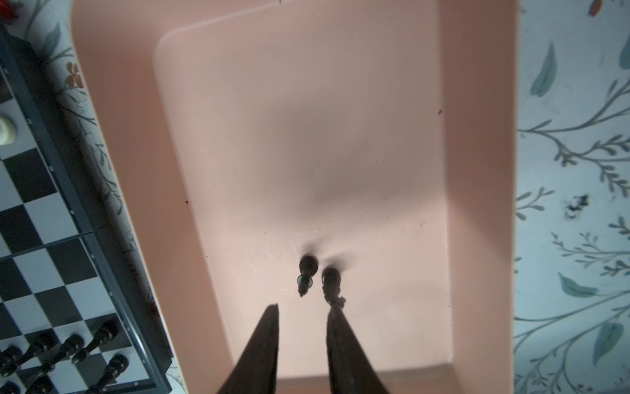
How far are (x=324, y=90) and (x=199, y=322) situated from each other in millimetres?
163

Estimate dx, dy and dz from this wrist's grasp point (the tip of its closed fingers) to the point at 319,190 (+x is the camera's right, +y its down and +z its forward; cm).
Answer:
(1.1, -5.1, 4.8)

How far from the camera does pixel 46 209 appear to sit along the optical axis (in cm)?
14.2

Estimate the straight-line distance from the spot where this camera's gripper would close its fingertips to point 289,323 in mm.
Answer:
83

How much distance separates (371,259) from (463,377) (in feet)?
0.33

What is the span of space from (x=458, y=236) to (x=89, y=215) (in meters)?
0.23

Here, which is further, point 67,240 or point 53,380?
point 53,380

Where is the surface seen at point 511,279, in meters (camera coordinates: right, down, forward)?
(0.098, 0.039, 0.104)

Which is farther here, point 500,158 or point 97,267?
point 97,267

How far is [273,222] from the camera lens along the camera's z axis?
5.88 inches

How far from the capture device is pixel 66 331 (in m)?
0.16

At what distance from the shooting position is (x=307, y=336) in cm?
16.7

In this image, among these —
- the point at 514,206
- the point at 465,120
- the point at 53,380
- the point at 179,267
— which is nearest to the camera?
the point at 514,206

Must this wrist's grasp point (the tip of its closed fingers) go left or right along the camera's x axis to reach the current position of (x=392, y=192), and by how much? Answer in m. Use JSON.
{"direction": "right", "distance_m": 0.057}

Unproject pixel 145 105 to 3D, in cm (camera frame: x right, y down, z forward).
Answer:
(-9.2, -4.7, 12.9)

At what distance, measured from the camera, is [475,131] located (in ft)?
0.36

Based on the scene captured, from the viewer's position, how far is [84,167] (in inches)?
5.97

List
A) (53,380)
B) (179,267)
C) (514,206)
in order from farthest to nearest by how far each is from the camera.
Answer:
(53,380) > (179,267) > (514,206)

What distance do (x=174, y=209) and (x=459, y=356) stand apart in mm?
215

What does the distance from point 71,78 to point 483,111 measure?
24.2cm

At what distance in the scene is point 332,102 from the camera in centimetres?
13.2

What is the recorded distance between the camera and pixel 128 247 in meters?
0.17

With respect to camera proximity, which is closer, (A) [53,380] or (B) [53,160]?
(B) [53,160]

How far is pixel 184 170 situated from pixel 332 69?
111 millimetres

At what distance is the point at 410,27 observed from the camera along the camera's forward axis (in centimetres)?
12.2

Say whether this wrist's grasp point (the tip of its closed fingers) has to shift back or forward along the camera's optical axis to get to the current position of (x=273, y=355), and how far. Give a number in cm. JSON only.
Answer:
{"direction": "back", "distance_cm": 2.2}

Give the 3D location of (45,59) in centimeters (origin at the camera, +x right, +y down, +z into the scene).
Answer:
(-16.7, -8.0, 14.2)
